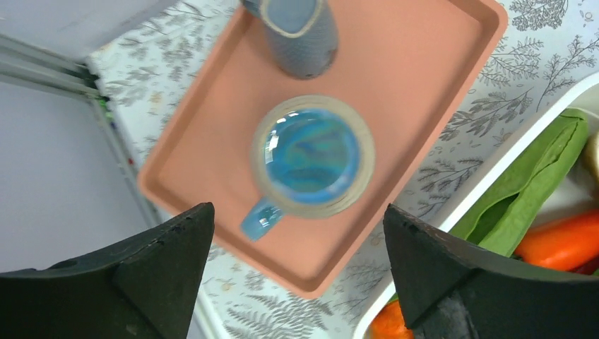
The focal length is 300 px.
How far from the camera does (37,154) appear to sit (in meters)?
0.30

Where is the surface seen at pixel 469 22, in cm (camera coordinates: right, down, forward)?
(16.4, -14.6, 29.3)

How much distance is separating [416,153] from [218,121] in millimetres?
203

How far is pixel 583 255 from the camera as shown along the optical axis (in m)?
0.27

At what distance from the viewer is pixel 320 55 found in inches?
10.26

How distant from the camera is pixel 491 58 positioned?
309 millimetres

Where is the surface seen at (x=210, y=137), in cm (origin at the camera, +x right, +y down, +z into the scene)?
(-9.7, -3.8, 32.3)

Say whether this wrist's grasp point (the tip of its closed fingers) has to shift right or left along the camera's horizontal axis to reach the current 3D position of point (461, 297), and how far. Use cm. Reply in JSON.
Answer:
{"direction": "right", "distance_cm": 4.3}

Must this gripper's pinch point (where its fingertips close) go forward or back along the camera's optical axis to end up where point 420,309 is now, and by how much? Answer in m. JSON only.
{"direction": "back", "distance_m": 0.048}

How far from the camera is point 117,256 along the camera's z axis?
0.08 m

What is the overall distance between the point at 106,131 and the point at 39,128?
0.295 ft

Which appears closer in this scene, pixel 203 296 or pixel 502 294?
pixel 502 294

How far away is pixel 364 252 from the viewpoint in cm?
33.1

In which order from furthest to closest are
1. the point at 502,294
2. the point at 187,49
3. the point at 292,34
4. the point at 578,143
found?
the point at 187,49, the point at 578,143, the point at 292,34, the point at 502,294

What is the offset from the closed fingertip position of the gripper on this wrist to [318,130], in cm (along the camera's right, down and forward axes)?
(1.3, -4.6, 5.0)

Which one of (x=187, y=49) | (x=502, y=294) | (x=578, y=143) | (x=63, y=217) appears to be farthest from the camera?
(x=187, y=49)

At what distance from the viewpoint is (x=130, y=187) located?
1.318ft

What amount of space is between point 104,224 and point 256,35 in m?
0.27

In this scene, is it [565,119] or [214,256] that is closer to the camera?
[565,119]

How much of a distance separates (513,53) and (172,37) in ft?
1.20

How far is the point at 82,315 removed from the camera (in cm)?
6.1

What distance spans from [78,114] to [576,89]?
50.3 centimetres

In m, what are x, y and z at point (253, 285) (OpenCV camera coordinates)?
(-0.054, 0.129, 0.345)

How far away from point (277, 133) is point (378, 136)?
0.464ft

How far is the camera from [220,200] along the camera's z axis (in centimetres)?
32.7

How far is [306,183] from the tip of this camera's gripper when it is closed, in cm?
5.3

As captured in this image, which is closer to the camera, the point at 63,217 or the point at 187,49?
the point at 63,217
